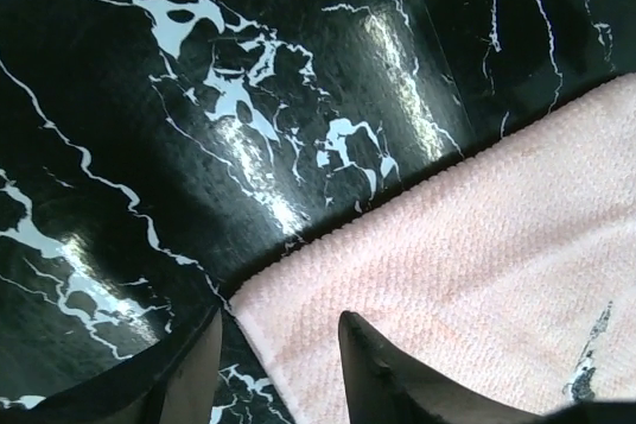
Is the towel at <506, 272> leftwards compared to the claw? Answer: No
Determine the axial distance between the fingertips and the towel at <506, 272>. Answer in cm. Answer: 8 cm
